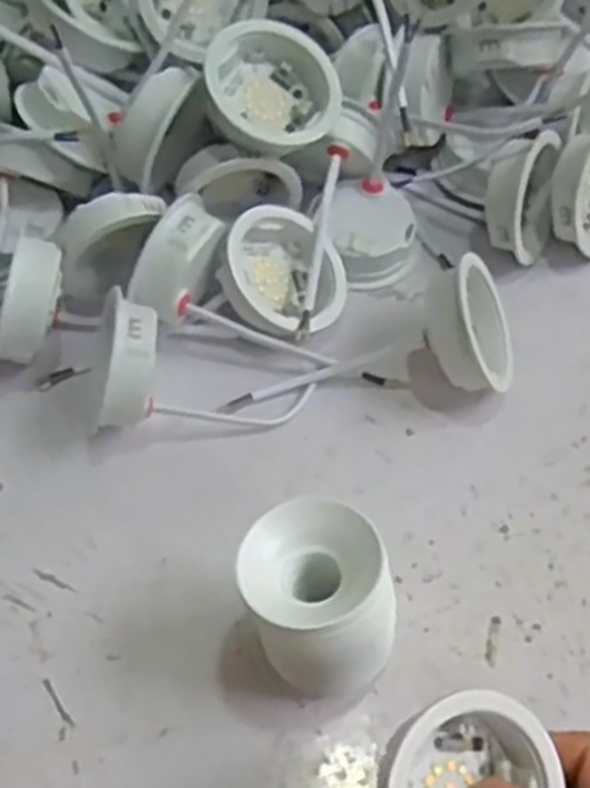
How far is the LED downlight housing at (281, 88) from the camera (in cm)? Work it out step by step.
Edges: (206, 88), (341, 89)
Real span ≈ 7.1 cm
Span in pixels = √((341 − 206)² + (89 − 88)²) = 135 px
Focal length ≈ 950 px
Depth = focal length × real span / span in pixels = 950 × 7.1 / 135 = 50.0 cm
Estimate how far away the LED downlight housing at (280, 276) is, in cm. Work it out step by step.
Edges: (282, 206), (282, 337)
Real span ≈ 7.1 cm
Span in pixels = 337 − 206 = 131 px
Depth = focal length × real span / span in pixels = 950 × 7.1 / 131 = 51.5 cm
